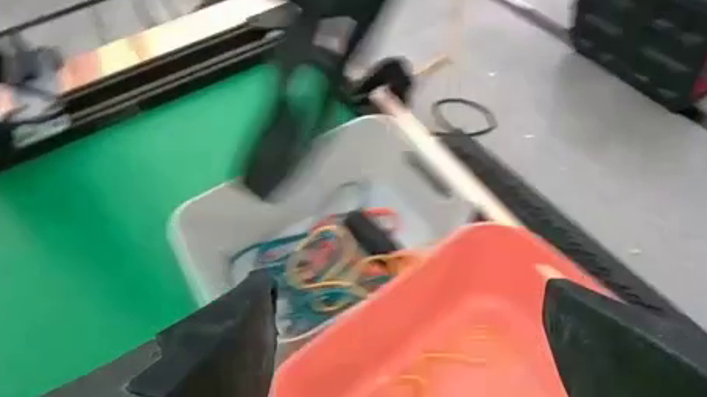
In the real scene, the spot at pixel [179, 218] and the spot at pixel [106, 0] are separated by 255cm, point to point.
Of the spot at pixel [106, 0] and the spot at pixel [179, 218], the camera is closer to the spot at pixel [179, 218].
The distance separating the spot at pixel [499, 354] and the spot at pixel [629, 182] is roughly 137cm.
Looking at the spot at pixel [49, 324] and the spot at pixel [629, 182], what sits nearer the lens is the spot at pixel [49, 324].
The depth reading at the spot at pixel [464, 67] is 195cm.
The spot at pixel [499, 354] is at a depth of 36cm.
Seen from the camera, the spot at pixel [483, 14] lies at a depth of 218cm.
